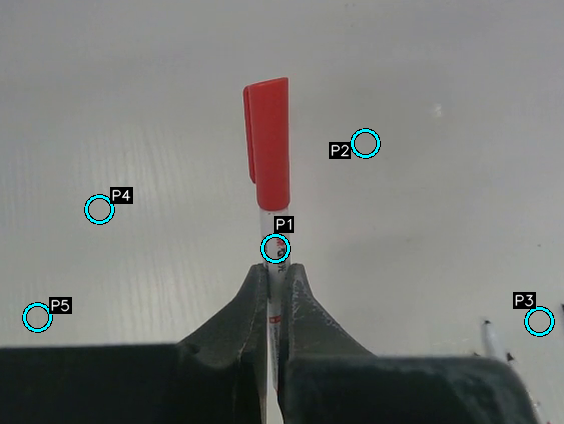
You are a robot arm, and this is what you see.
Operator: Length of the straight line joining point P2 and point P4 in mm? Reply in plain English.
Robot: Straight-line distance, point P2 to point P4: 179 millimeters.
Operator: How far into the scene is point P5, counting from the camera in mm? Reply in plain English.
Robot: The distance between the camera and point P5 comes out to 246 millimeters.
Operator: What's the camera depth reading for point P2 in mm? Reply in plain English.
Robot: The distance between the lens and point P2 is 260 millimeters.
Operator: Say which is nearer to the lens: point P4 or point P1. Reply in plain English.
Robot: Comparing how far point P4 and point P1 are from the camera, the nearer is point P1.
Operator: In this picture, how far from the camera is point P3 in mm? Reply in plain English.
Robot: Point P3 sits 243 millimeters from the camera.
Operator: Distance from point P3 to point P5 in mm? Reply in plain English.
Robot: Point P5 and point P3 sit about 318 millimeters from each other.
